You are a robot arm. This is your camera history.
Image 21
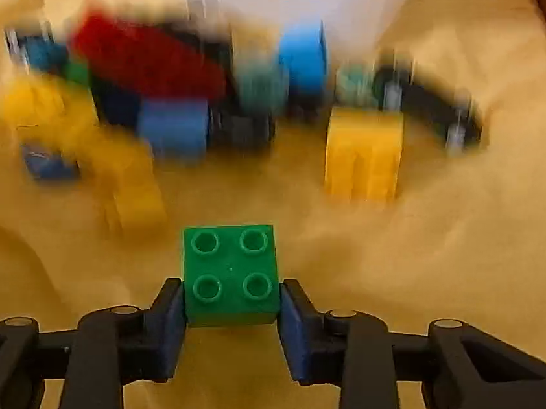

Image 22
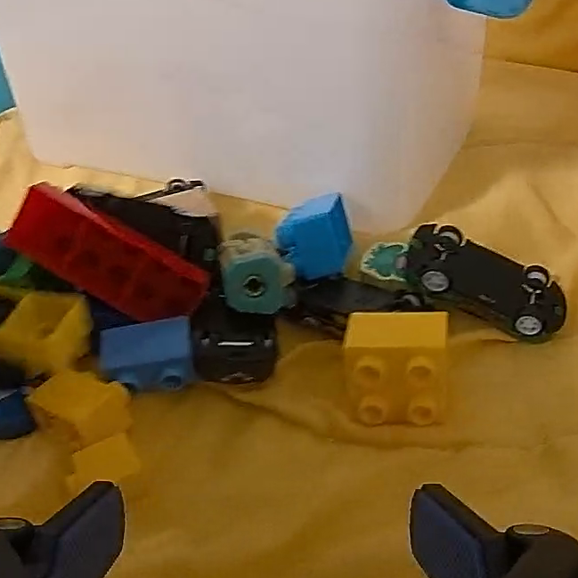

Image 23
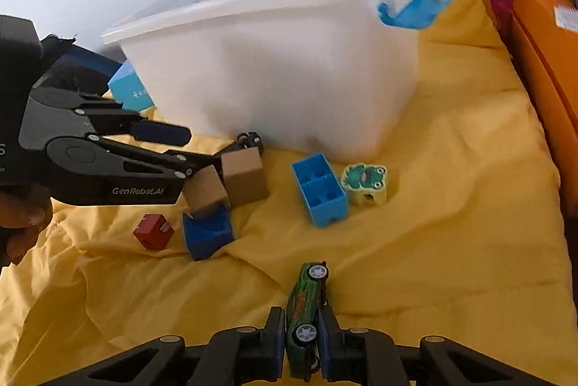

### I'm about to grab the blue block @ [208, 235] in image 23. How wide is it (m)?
The blue block @ [208, 235] in image 23: about 0.032 m.

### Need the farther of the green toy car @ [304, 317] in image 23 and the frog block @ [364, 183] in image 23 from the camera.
It's the frog block.

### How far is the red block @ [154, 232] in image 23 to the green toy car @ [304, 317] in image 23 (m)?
Roughly 0.159 m in a straight line.

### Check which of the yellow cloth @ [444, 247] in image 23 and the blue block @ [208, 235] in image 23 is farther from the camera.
The blue block is more distant.

